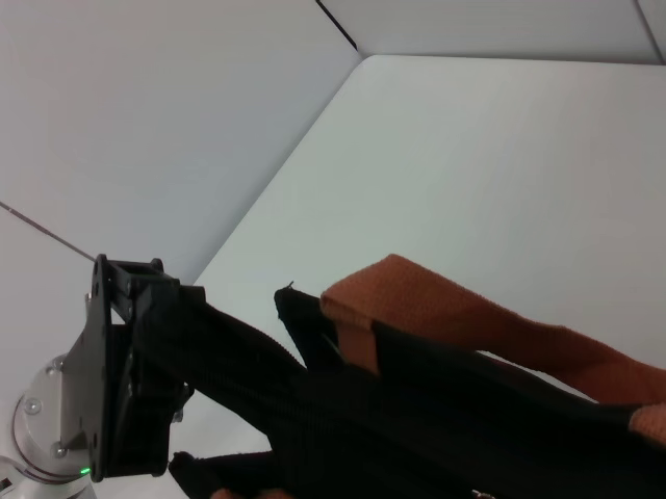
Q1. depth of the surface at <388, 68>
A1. 76.5 centimeters

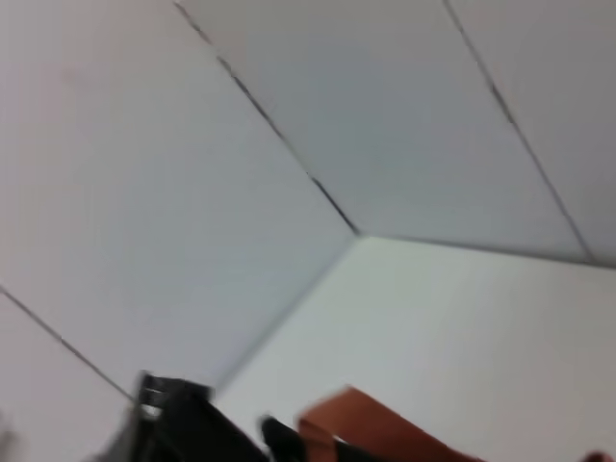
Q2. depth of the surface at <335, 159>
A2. 79.9 centimeters

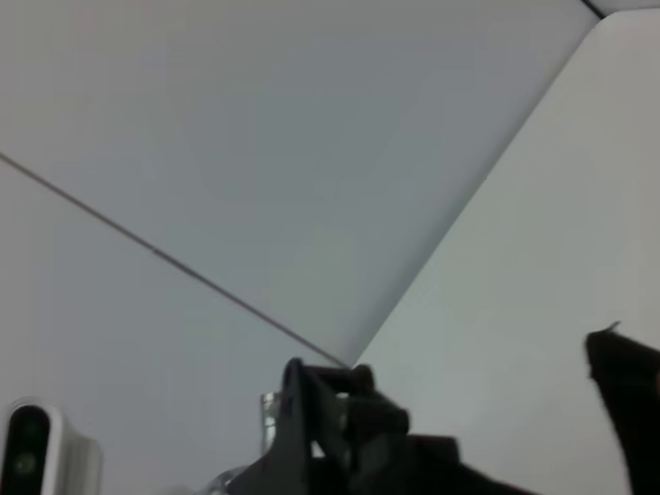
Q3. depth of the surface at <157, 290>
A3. 72.0 centimeters

